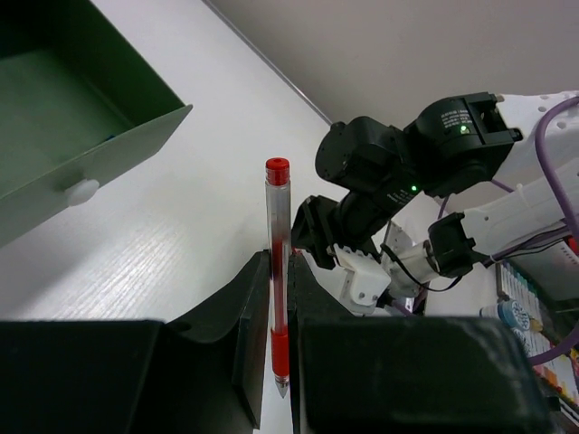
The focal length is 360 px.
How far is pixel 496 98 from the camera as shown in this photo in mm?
329

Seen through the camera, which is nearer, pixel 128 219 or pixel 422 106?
pixel 128 219

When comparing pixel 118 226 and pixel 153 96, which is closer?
pixel 153 96

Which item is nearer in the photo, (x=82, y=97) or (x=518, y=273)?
(x=82, y=97)

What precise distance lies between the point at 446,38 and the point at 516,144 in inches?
18.20

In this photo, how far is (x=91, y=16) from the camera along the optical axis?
0.802 ft

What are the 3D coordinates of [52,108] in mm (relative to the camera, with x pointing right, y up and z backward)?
(-171, 78, -250)

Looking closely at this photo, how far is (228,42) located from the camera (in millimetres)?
691

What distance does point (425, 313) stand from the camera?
651 mm

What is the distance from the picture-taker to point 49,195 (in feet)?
0.64

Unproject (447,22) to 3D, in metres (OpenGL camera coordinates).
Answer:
(0.288, 0.364, -0.654)

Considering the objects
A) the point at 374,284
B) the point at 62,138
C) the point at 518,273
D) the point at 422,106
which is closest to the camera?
the point at 62,138

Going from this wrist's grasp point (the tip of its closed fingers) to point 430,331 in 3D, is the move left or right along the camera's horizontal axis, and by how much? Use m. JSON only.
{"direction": "right", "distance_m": 0.020}

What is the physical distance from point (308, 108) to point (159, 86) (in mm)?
530

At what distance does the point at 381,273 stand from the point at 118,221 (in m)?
0.30

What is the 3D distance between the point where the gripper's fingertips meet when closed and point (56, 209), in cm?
15.5

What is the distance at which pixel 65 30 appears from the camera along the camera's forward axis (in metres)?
0.26

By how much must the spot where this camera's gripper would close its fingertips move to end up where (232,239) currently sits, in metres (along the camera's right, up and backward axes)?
(-0.074, -0.011, -0.329)

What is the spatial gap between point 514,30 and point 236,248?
0.62 m

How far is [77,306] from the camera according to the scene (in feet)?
1.09

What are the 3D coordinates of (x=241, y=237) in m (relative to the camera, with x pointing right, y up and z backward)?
(-0.071, -0.027, -0.488)

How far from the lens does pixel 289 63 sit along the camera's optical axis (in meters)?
0.81

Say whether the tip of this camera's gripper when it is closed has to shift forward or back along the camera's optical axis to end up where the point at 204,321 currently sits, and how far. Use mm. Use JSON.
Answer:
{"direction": "back", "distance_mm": 72}

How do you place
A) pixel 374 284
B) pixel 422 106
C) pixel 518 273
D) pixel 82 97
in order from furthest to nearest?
pixel 518 273
pixel 422 106
pixel 374 284
pixel 82 97

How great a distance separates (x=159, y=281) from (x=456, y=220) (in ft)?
1.41

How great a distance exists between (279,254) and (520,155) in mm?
296

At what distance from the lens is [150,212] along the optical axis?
42.5cm
